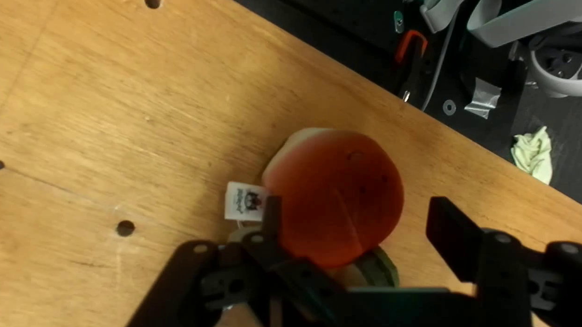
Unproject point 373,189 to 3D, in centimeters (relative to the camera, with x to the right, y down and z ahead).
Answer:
(4.0, 1.2, 16.6)

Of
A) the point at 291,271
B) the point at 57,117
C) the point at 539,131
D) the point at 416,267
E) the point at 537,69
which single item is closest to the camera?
the point at 291,271

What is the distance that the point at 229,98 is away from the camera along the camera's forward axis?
0.214m

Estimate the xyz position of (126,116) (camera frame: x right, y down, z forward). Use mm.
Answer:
(-95, -27, 198)

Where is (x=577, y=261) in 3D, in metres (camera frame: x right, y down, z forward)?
(0.088, 0.030, 0.105)

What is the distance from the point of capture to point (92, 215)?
0.637 feet

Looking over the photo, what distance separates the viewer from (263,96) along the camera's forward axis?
22.1 centimetres

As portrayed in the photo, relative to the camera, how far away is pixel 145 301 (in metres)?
0.089

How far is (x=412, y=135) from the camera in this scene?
0.252 m

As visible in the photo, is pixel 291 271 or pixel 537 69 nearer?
pixel 291 271

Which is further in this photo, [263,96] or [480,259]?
[263,96]

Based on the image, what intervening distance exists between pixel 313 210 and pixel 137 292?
121 millimetres

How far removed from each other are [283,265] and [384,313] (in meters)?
0.029

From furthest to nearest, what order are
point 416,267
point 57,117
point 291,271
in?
point 416,267 → point 57,117 → point 291,271

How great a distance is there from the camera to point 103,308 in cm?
19.6

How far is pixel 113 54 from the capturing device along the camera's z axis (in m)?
0.196

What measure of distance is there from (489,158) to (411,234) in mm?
92

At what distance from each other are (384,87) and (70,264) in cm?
33.6

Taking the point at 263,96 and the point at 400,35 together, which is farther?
the point at 400,35

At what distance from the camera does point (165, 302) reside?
8.8 cm

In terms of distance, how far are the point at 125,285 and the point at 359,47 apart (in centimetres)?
32.6

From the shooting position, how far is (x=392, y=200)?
0.554 ft

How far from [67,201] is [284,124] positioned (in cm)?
13.3
